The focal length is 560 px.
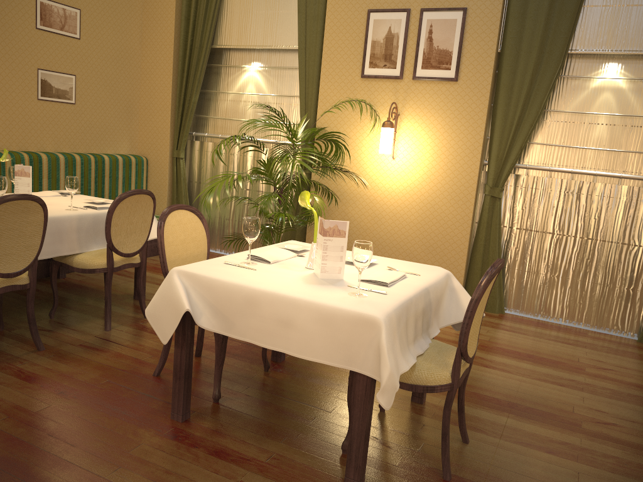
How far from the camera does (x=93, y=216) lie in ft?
12.6

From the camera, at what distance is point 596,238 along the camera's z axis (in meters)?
4.74

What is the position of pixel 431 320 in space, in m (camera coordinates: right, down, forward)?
(0.53, 0.38, 2.70)

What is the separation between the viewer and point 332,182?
5.57m

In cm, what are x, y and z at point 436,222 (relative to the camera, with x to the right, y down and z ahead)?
(106, -17, 515)

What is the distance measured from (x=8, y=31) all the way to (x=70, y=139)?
116 centimetres

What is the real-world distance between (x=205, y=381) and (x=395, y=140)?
9.83 ft

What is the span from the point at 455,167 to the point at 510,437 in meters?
2.76

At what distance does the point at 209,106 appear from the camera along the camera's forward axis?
6398 millimetres

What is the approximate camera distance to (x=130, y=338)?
11.9 ft

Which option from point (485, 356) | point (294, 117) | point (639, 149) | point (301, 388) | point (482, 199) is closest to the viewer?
point (301, 388)

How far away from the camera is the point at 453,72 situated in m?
4.91

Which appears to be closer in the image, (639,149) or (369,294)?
(369,294)

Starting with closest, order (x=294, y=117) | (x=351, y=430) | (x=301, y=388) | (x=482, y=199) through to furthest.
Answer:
1. (x=351, y=430)
2. (x=301, y=388)
3. (x=482, y=199)
4. (x=294, y=117)

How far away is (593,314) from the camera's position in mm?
4805

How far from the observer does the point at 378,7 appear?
203 inches

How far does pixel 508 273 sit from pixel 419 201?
3.41 feet

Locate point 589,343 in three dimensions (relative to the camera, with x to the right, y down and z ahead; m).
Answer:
(2.13, 0.82, 4.42)

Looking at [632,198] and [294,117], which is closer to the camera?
[632,198]

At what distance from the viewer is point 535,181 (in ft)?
16.1

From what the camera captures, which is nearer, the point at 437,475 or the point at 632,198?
the point at 437,475

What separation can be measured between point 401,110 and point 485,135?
0.80 meters

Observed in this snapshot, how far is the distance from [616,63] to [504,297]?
2.18m
